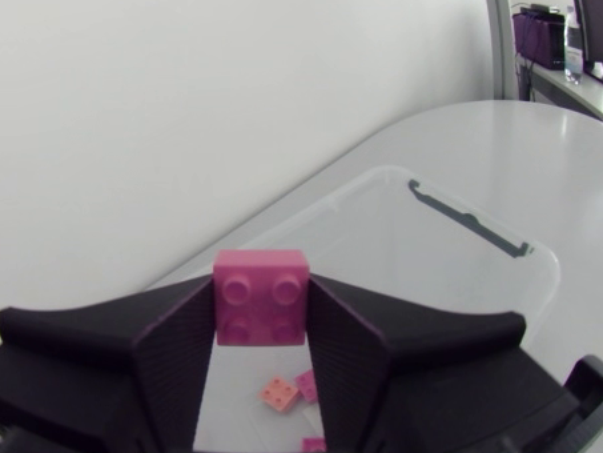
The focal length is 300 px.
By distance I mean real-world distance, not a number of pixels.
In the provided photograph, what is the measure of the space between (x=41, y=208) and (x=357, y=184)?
42.1 centimetres

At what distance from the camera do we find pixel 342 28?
519mm

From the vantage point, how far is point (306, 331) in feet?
0.327

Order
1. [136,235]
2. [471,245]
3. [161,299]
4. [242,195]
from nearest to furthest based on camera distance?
[161,299] → [471,245] → [136,235] → [242,195]

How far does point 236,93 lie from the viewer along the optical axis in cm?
44.5

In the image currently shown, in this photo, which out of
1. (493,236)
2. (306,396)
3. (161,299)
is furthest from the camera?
(306,396)

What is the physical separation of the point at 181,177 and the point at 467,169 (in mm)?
511

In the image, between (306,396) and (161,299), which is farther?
(306,396)

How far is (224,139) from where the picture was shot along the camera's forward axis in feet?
1.530

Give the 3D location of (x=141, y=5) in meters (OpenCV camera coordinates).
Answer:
(-0.210, -0.301, 0.288)

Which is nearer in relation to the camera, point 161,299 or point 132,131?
point 161,299

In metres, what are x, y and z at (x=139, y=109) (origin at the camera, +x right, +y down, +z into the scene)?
(-0.227, -0.163, 0.358)

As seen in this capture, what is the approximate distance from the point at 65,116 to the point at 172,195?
21.1 centimetres

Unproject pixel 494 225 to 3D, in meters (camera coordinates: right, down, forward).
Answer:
(0.143, 0.003, 0.190)

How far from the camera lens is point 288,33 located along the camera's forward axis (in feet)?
1.487

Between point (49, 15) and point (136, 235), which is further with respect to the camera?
point (136, 235)

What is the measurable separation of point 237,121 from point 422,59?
618 millimetres

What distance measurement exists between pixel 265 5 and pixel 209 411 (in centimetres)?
59.5

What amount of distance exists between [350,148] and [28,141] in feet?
2.062

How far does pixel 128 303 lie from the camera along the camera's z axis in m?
0.058

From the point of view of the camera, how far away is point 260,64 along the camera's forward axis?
44.7 centimetres

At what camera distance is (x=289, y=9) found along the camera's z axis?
43.2cm

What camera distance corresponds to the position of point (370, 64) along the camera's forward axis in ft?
1.997
